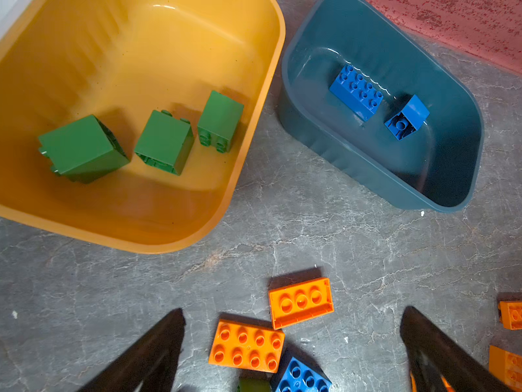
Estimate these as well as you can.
To put the orange lego at pixel x=246, y=346 where the chunky green lego at pixel x=83, y=149 is, should it go right or left in the photo?
Options: right | left
left
Do your fingertips sit right of the green brick at pixel x=165, y=140?
Options: Yes | No
Yes
Someone wants to drag the yellow tub at pixel x=109, y=59 to the orange lego at pixel x=246, y=346. Do they drag it right or left in the picture?
Options: right | left
right
To be placed on the orange lego at pixel x=246, y=346, does the chunky green lego at pixel x=83, y=149 have to go down or up in the frame?
Options: up | down
down
If the gripper has to avoid the green brick at pixel x=165, y=140, which way should it move vertically in the image, up or down?
Options: down | up
down
